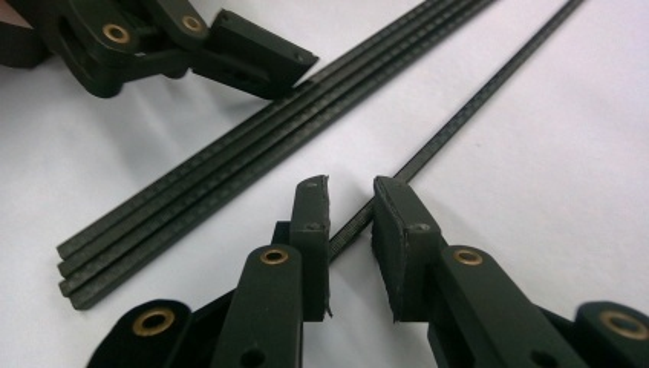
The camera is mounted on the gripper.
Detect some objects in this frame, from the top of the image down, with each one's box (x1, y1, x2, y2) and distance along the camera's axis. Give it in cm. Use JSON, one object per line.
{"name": "black carbon fiber rod", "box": [329, 0, 585, 262], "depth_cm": 11.1}
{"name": "black carbon fiber rod", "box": [69, 0, 493, 308], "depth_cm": 13.0}
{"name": "black carbon fiber rod", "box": [58, 2, 458, 278], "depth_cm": 12.3}

